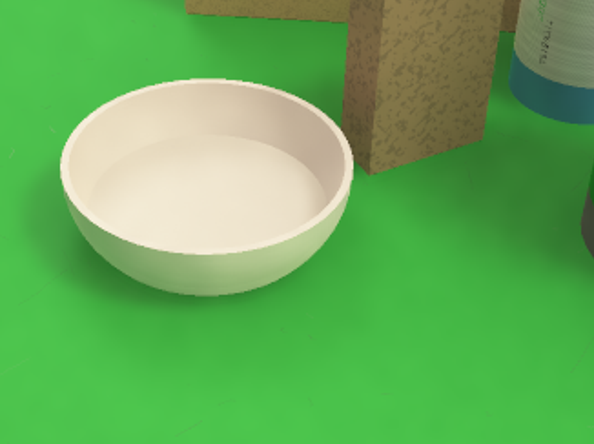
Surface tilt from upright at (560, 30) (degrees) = 0°
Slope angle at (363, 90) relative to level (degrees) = 90°
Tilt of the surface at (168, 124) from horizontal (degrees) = 68°
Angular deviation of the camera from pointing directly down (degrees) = 51°
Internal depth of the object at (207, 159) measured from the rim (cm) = 1.8 cm
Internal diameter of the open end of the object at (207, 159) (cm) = 8.3 cm
